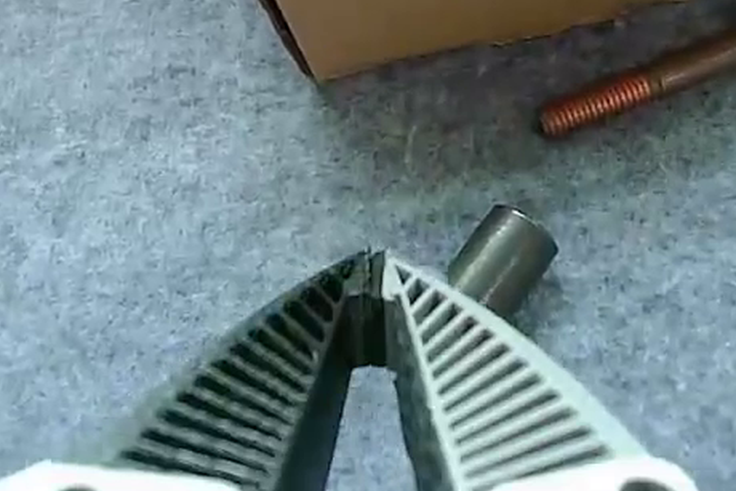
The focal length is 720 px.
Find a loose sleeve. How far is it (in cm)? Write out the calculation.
Position in the image: (504, 256)
Opposite edges: (470, 236), (534, 284)
Size in pixels = sqrt((534 - 470)^2 + (284 - 236)^2) = 80 px
Actual size ≈ 1.7 cm
Depth = focal length * actual size / size in pixels = 720 * 1.7 / 80 = 15.3 cm
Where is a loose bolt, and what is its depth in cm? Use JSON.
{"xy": [690, 67], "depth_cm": 17.2}
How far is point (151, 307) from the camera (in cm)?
17.5
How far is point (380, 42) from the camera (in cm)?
18.0
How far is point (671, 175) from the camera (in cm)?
17.0
